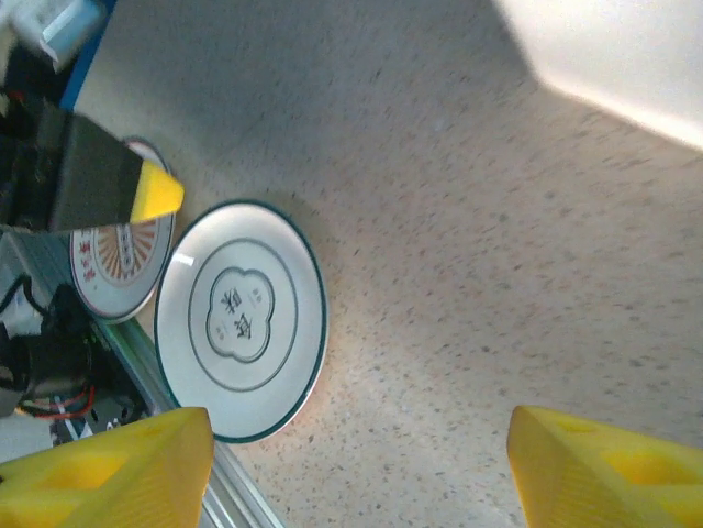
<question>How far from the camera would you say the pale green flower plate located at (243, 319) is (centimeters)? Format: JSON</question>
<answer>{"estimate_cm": 32.9}</answer>
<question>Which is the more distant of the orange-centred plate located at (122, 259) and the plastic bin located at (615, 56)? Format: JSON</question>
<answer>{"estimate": "orange-centred plate"}</answer>
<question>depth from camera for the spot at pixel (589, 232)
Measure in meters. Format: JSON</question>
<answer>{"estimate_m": 0.218}</answer>
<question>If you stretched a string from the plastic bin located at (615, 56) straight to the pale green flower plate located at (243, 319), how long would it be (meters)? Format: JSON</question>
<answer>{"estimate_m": 0.276}</answer>
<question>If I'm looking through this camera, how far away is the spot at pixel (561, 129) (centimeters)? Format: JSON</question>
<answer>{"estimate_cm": 22.9}</answer>
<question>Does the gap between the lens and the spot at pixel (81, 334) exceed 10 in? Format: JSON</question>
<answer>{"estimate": true}</answer>
